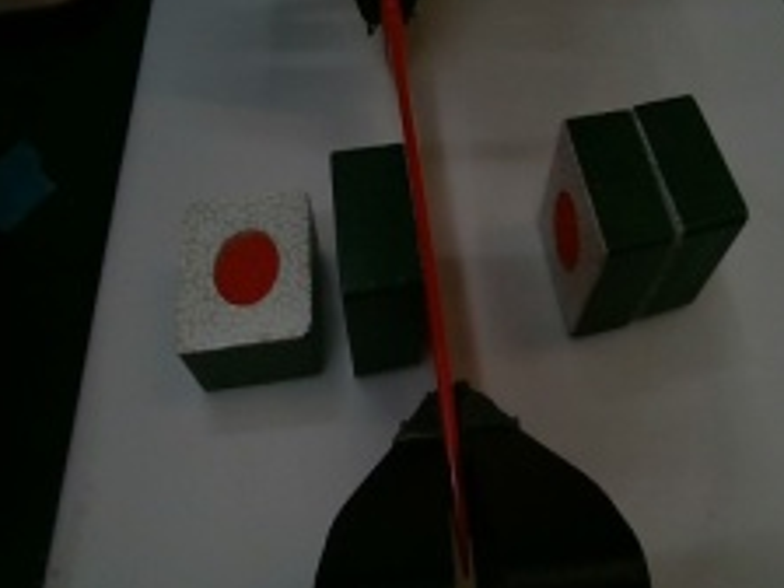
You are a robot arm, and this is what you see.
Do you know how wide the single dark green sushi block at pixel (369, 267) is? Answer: approximately 1.8 centimetres
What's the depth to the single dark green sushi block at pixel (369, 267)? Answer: approximately 12.5 centimetres
